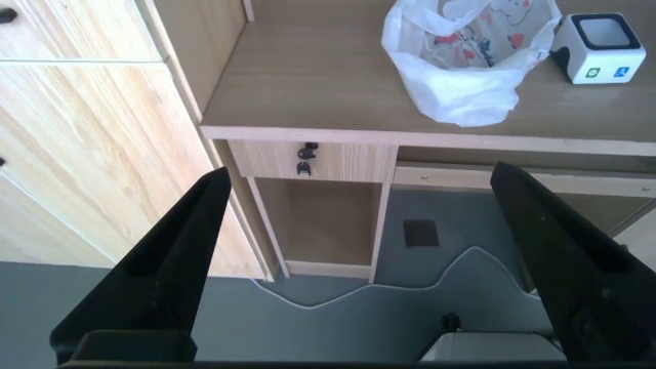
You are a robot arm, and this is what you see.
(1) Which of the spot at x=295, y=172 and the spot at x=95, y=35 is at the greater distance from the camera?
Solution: spot at x=295, y=172
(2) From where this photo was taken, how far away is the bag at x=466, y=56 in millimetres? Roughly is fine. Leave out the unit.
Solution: 621
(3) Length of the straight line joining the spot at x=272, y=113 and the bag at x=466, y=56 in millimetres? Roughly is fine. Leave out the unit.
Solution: 370
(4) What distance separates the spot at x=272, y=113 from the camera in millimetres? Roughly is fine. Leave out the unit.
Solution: 548
